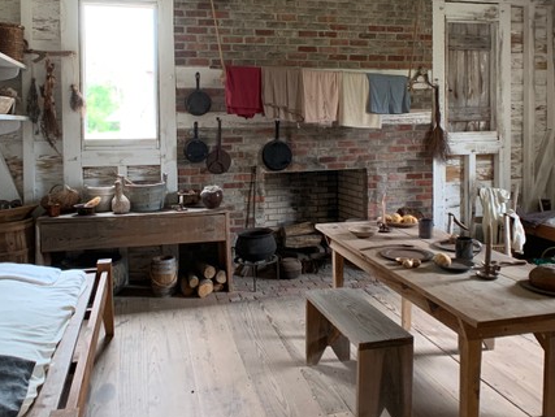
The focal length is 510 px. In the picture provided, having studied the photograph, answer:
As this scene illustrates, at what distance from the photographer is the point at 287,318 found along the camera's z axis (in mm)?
3963

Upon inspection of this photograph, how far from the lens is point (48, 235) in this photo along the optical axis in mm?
4083

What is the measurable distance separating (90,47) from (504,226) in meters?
3.69

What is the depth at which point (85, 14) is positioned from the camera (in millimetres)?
4407

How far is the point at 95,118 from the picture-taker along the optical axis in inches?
179

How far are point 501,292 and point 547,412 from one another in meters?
0.82

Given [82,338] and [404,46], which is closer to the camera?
[82,338]

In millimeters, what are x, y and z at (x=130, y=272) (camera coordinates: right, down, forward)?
(-1326, 556, 4751)

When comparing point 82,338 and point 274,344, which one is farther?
point 274,344

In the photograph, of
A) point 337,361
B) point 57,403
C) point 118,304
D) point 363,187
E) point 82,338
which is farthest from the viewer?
point 363,187

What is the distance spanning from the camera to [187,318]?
401 centimetres

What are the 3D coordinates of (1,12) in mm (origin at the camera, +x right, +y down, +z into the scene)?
(-2365, -1691, 4262)

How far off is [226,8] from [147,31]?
0.76 m

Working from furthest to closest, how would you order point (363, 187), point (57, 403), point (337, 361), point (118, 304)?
point (363, 187)
point (118, 304)
point (337, 361)
point (57, 403)

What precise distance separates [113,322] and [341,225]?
68.5 inches

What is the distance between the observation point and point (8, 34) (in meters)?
3.66

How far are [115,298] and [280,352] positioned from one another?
1744 mm

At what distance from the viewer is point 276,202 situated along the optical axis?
5133mm

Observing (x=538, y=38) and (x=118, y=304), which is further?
(x=538, y=38)

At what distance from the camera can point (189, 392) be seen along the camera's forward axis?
9.62 feet

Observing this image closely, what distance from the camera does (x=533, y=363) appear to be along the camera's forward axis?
321 cm

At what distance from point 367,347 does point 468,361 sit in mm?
485

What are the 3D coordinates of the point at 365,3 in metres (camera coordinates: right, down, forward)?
(0.89, -2.06, 4.90)
